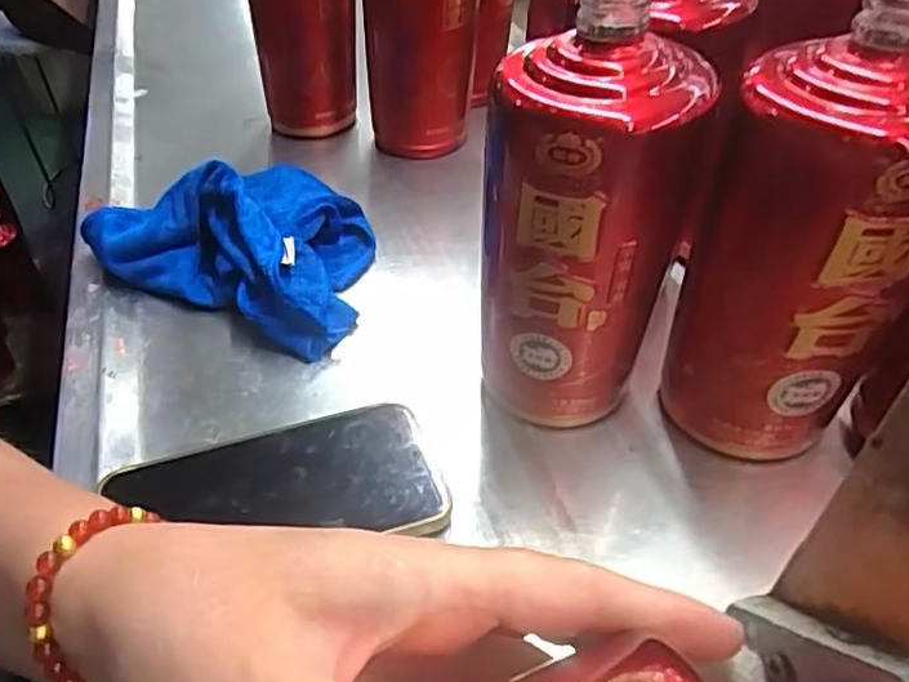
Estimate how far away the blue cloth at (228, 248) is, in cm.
49.0
